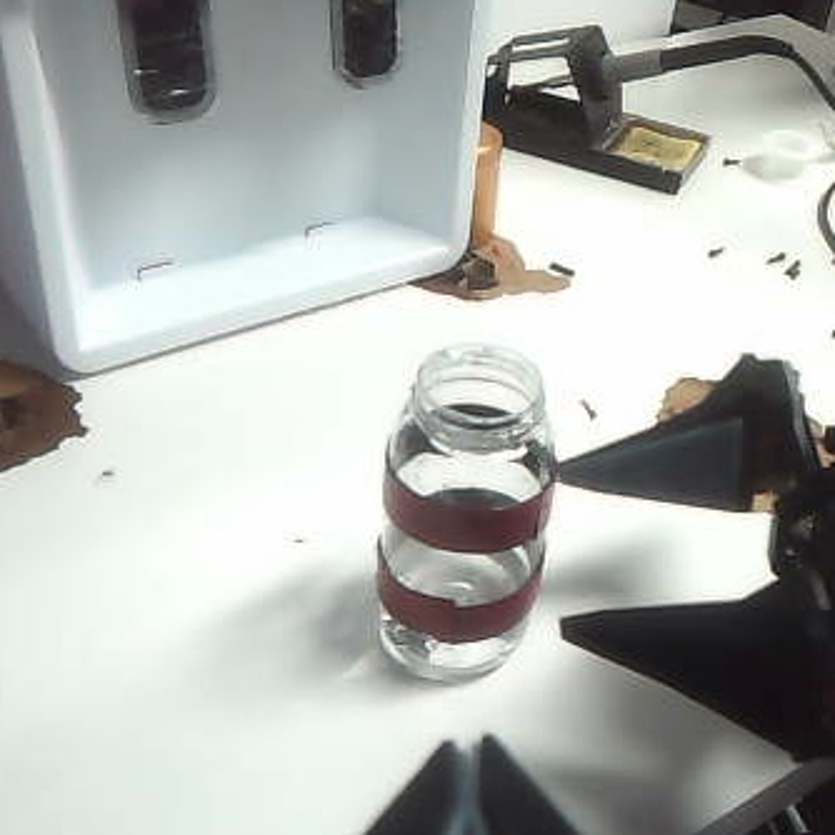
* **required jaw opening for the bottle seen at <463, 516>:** 6.0 cm
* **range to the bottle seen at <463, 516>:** 39.2 cm
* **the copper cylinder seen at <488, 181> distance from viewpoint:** 70.0 cm
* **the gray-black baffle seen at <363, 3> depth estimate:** 54.8 cm
